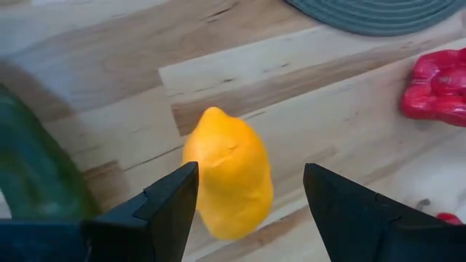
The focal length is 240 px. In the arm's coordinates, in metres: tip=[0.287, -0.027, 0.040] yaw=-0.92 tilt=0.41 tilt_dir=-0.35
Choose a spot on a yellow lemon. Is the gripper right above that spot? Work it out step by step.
Yellow lemon: at (227, 175)
Going straight down, the gripper lands at: (245, 167)
Gap right in the picture ≈ -0.009 m
Gap up in the picture ≈ -0.004 m
Picture right, in the arm's axes = (cos(yaw), sin(yaw)) = (cos(-0.92), sin(-0.92)) = (0.606, -0.796)
Picture up, in the arm's axes = (-sin(yaw), cos(yaw)) = (0.796, 0.606)
Move = gap right · picture right + gap up · picture up = -0.009 · (0.606, -0.796) + (-0.004) · (0.796, 0.606) = (-0.009, 0.005) m
Goal = tip + move = (0.287, -0.027) + (-0.009, 0.005) = (0.278, -0.022) m
Distance to move = √((-0.009)² + 0.005²) = 0.010 m
Lined up (within 0.02 m)? 0.010 < 0.02, so yes
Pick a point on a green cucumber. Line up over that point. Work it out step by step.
Green cucumber: at (29, 181)
Going straight down, the gripper lands at: (245, 167)
Gap right in the picture ≈ -0.099 m
Gap up in the picture ≈ -0.003 m
Picture right, in the arm's axes = (cos(yaw), sin(yaw)) = (cos(-0.92), sin(-0.92)) = (0.606, -0.796)
Picture up, in the arm's axes = (-sin(yaw), cos(yaw)) = (0.796, 0.606)
Move = gap right · picture right + gap up · picture up = -0.099 · (0.606, -0.796) + (-0.003) · (0.796, 0.606) = (-0.062, 0.077) m
Goal = tip + move = (0.287, -0.027) + (-0.062, 0.077) = (0.225, 0.050) m
Distance to move = √((-0.062)² + 0.077²) = 0.099 m
Already lined up (within 0.02 m)? 0.099 ≥ 0.02, so no
